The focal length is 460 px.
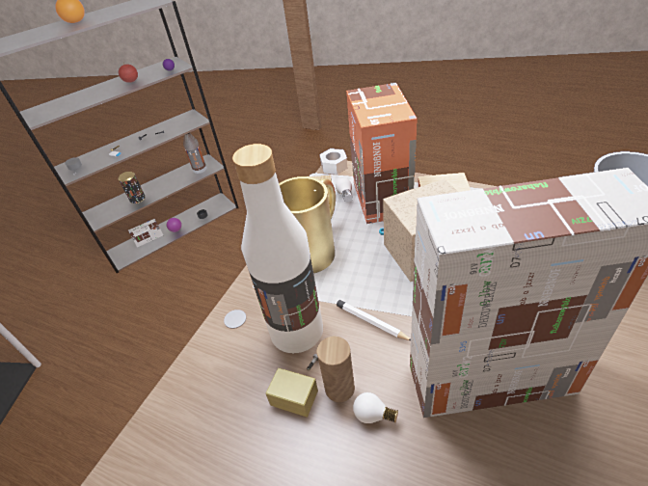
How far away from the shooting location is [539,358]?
0.370 meters

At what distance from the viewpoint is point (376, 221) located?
0.623 m

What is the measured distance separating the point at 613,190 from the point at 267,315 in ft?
1.027

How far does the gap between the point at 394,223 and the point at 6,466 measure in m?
1.549

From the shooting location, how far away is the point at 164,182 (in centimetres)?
201.1

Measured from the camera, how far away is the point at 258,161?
345 millimetres

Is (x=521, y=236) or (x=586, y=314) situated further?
(x=586, y=314)

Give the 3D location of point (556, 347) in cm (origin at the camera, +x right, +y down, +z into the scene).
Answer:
(18.7, 8.4, 36.1)

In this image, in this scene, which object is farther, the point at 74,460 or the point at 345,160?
the point at 74,460

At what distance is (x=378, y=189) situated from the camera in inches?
23.07

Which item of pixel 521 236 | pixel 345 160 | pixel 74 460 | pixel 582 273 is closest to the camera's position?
pixel 521 236

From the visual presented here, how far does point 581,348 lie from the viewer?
0.366m

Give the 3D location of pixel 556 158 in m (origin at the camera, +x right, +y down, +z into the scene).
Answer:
(1.150, -0.417, 2.227)

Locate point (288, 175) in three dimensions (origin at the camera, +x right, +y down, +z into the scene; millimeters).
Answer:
(-180, -352, 2365)

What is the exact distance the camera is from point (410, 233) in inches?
19.38

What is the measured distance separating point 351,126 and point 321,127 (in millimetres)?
2134

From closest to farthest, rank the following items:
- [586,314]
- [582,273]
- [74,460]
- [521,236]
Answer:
[521,236] < [582,273] < [586,314] < [74,460]

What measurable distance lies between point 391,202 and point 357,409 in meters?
0.236

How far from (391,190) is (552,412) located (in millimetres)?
309

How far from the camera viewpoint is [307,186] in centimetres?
55.4

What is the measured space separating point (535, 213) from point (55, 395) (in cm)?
174.7

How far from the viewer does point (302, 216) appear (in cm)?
50.4

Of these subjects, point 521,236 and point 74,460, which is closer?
point 521,236
